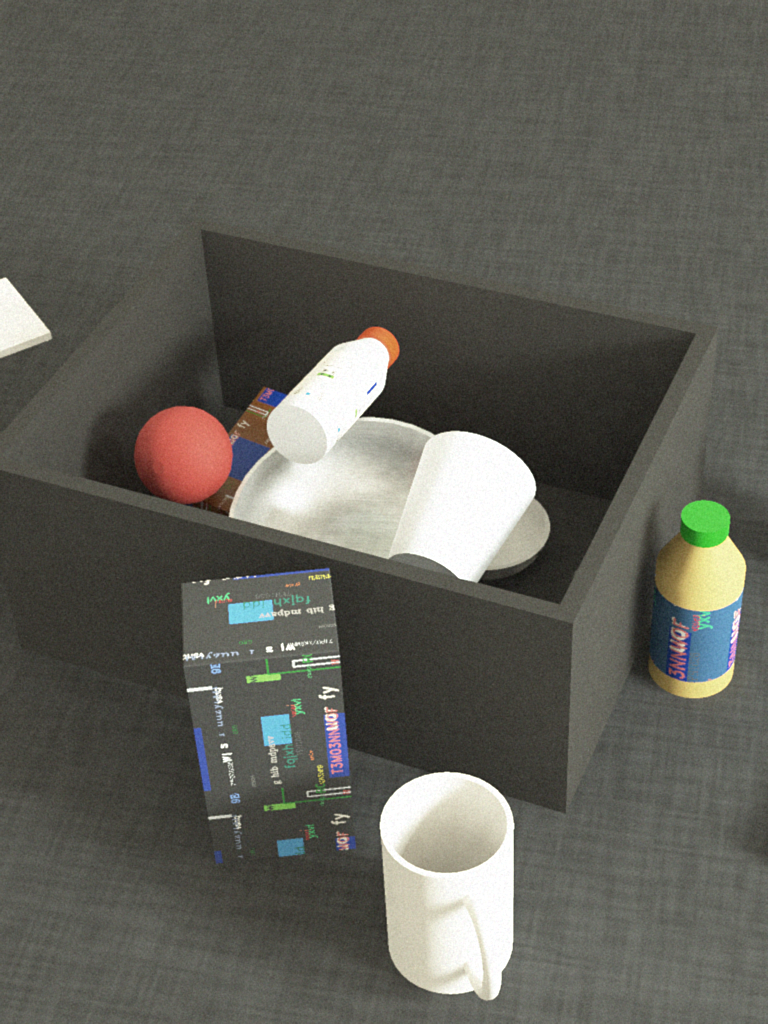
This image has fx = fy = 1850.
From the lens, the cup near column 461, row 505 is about 1131 mm away.
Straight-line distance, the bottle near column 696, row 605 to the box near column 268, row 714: 293 mm.
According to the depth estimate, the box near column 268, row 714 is 1056 mm from the camera.
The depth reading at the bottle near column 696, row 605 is 1170 mm.
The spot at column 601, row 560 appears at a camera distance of 1084 mm.
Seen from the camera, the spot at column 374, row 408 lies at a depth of 1410 mm.
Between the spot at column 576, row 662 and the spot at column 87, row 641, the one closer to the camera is the spot at column 576, row 662.
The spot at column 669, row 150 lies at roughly 1740 mm from the camera.
